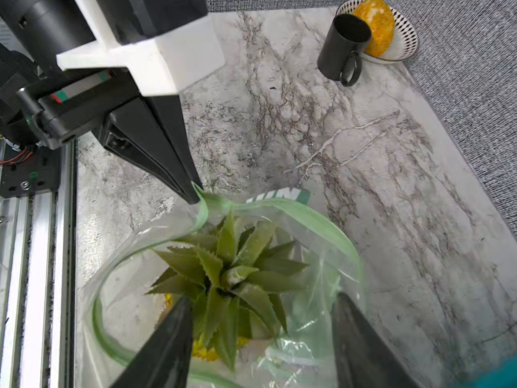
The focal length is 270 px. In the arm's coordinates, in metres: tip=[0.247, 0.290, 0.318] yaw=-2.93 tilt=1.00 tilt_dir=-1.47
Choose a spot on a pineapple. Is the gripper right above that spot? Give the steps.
Pineapple: at (233, 273)
Going straight down, the gripper lands at: (225, 323)
Offset right in the image: about -0.008 m, after correcting for the viewing angle (in raw pixels, the point is right of the landing spot)
Offset up in the image: about 0.023 m
Image right, in the arm's axes = (cos(yaw), sin(yaw)) = (cos(-2.93), sin(-2.93)) = (-0.978, -0.210)
Image up, in the arm's axes = (-sin(yaw), cos(yaw)) = (0.210, -0.978)
Move = offset right * image right + offset up * image up = -0.008 * (-0.978, -0.210) + 0.023 * (0.210, -0.978) = (0.013, -0.021) m
Target = tip + move = (0.247, 0.290) + (0.013, -0.021) = (0.260, 0.269) m
Distance to move = sqrt(0.013^2 + (-0.021)^2) = 0.025 m
Lined up (within 0.02 m)? 0.025 >= 0.02, so no
